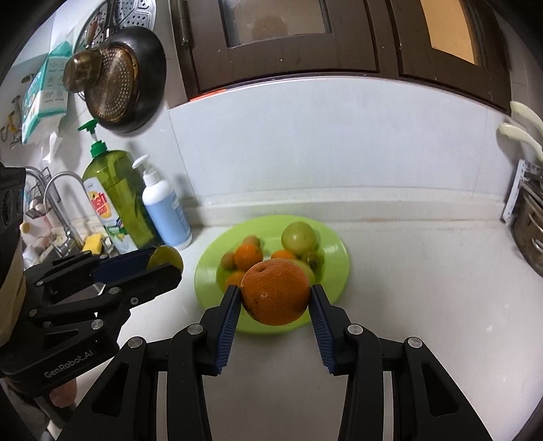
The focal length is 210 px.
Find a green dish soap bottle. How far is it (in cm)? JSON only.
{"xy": [114, 187], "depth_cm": 26.7}
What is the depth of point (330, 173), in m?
0.33
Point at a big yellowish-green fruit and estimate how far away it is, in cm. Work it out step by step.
Pixel: (298, 237)
Edge pixels: (283, 246), (313, 230)
Size in the image = sqrt((313 - 283)^2 + (246 - 230)^2) = 34 px
True size ≈ 4.7 cm
Distance = focal length * true size / size in the image = 210 * 4.7 / 34 = 29.0 cm
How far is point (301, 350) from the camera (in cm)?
20.2
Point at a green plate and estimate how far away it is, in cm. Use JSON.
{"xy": [210, 276], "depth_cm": 29.1}
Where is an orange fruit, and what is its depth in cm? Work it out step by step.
Pixel: (276, 285)
Edge pixels: (241, 295), (310, 288)
Size in the image = sqrt((310 - 241)^2 + (295 - 288)^2) = 69 px
True size ≈ 3.8 cm
Distance = focal length * true size / size in the image = 210 * 3.8 / 69 = 11.6 cm
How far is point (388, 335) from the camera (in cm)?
19.3
